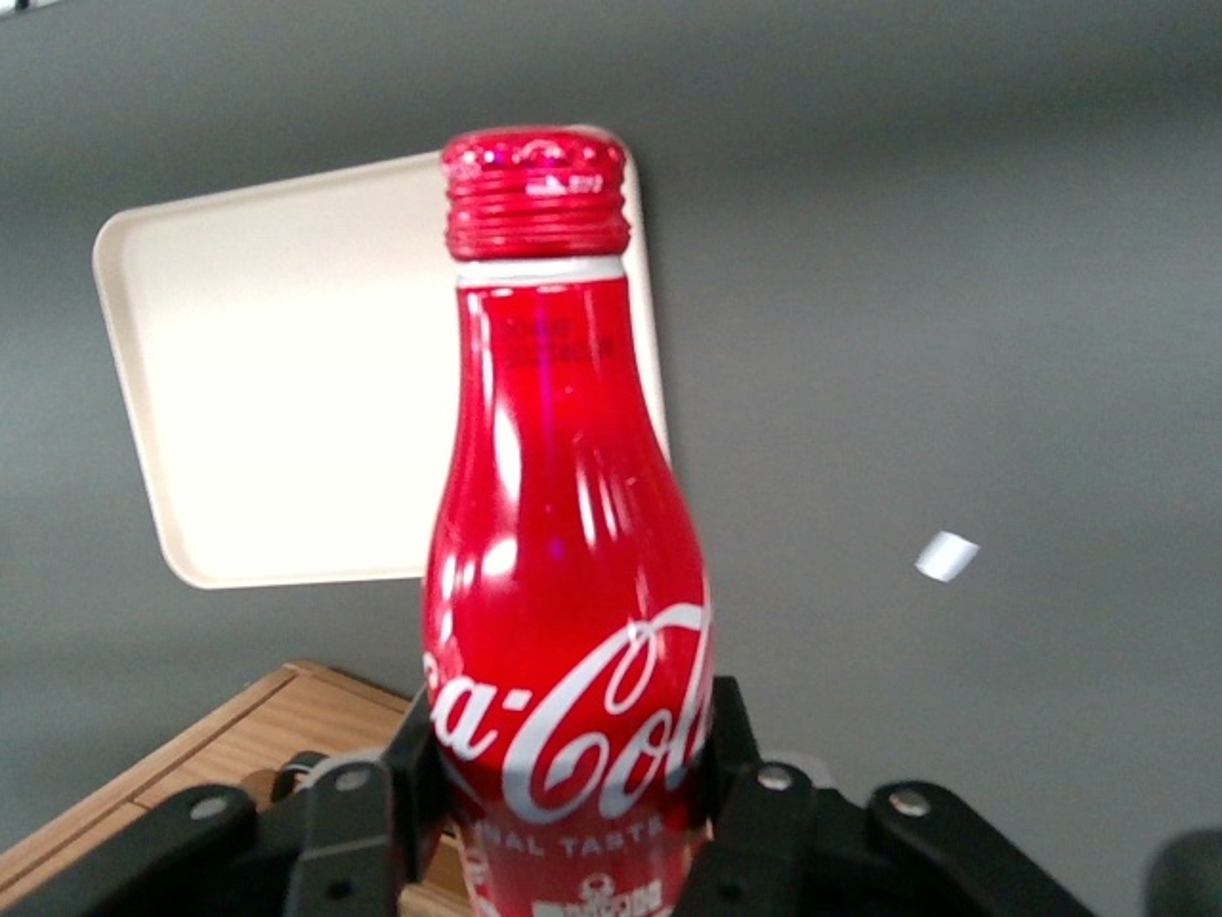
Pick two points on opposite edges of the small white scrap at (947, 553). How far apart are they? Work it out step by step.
True size: about 3.0 cm
Endpoints: (926, 575), (962, 539)
Apparent size = sqrt((962 - 926)^2 + (575 - 539)^2) = 51 px
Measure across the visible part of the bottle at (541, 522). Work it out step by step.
True size: about 4.0 cm
Endpoints: (436, 522), (690, 522)
Apparent size = 690 - 436 = 254 px
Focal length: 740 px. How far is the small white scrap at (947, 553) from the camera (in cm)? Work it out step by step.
Depth = focal length * true size / apparent size = 740 * 3.0 / 51 = 43.5 cm
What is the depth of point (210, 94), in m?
0.48
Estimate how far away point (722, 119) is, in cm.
42.7
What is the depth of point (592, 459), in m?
0.11
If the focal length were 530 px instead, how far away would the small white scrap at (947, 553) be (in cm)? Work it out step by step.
Depth = focal length * true size / apparent size = 530 * 3.0 / 51 = 31.2 cm
